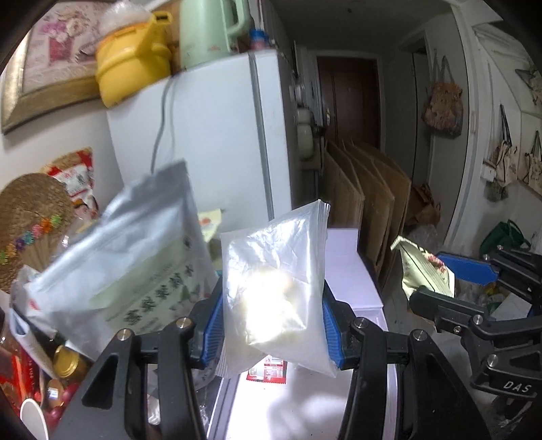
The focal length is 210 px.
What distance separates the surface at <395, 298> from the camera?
Estimated at 44.0 inches.
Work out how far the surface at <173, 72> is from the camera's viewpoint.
17.1 inches or so.
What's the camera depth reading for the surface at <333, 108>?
104.8 inches or so.
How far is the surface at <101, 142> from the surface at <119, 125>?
approx 3.4 inches
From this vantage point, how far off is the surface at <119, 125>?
Maybe 16.2 inches.
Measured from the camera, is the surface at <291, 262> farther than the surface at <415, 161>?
nope
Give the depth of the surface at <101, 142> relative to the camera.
Roughly 16.6 inches.
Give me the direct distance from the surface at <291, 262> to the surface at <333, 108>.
About 129.9 inches.
